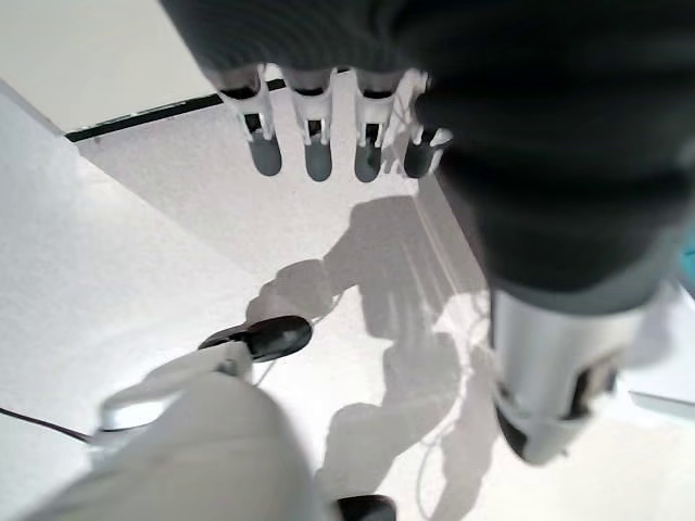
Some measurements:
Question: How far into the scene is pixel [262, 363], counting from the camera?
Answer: It's about 23.5 in away.

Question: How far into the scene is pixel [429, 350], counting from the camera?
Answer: It's about 25.4 in away.

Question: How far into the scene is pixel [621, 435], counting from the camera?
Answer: It's about 26.0 in away.

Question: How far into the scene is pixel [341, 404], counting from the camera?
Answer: It's about 23.7 in away.

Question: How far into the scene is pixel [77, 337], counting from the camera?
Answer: It's about 22.5 in away.

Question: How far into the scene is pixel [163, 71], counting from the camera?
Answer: It's about 22.4 in away.

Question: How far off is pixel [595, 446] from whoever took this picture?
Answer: 25.5 in or so.

